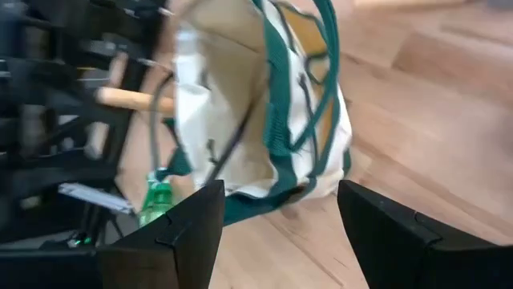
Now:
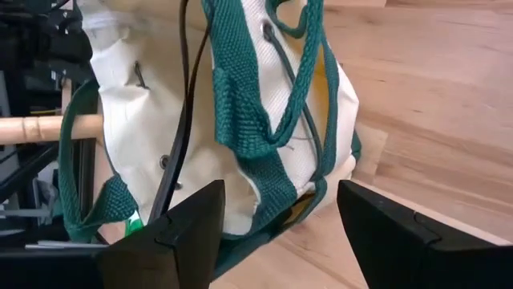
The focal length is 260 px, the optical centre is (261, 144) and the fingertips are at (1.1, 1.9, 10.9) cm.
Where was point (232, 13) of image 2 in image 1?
[284, 68]
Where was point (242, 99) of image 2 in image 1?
[278, 121]
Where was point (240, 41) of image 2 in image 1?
[285, 86]
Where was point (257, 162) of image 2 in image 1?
[280, 158]
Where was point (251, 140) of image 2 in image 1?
[278, 145]
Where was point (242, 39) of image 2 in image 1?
[286, 85]
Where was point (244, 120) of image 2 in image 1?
[278, 133]
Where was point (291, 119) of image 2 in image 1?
[304, 137]
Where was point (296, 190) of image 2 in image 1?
[297, 180]
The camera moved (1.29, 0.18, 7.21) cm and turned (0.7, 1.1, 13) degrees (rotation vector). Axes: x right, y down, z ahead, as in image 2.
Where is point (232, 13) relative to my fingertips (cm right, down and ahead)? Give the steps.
Same point in image 1: (284, 68)
Lens distortion: small
Corrected for the turn = (284, 68) rotated by (-0.7, -1.1, -13) degrees = (262, 69)
Shift in y = 69 - 13 = 56 px
Pixels from centre = 69 - 144 = -75 px
Depth = (focal length * move down - pixels from centre * move ahead) / shift = (260 * 0.18 - (-75) * 7.21) / 56 = (46.8 - (-540.75)) / 56 = 587.55 / 56 = 10.5 cm
Right of the camera = (x - centre x) * depth / focal length = (232 - 261) * 10.5 / 260 = -1.2 cm
Down from the camera = (y - centre y) * depth / focal length = (13 - 144) * 10.5 / 260 = -5.3 cm
From the fingertips = (right, down, depth) - fingertips = (-1.2, -5.3, 10.5) - (1.1, 1.9, 10.9) = (-2.3, -7.2, -0.4) cm
Would closing now pinch that exact spot? no
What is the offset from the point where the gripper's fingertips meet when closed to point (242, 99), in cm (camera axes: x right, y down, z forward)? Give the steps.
Same point in image 1: (278, 121)
Lens distortion: small
Corrected for the turn = (278, 121) rotated by (-0.7, -1.1, -13) degrees = (268, 122)
Shift in x = 268 - 242 = 26 px
Pixels from centre = 268 - 261 = 7 px
Depth = (focal length * move right - pixels from centre * move ahead) / shift = (260 * 1.29 - 7 * 7.21) / 26 = (335.4 - 50.47) / 26 = 284.93 / 26 = 11.0 cm
Right of the camera = (x - centre x) * depth / focal length = (242 - 261) * 11.0 / 260 = -0.8 cm
Down from the camera = (y - centre y) * depth / focal length = (99 - 144) * 11.0 / 260 = -1.9 cm
From the fingertips = (right, down, depth) - fingertips = (-0.8, -1.9, 11.0) - (1.1, 1.9, 10.9) = (-1.9, -3.8, 0.1) cm
Would closing now pinch that exact spot? no
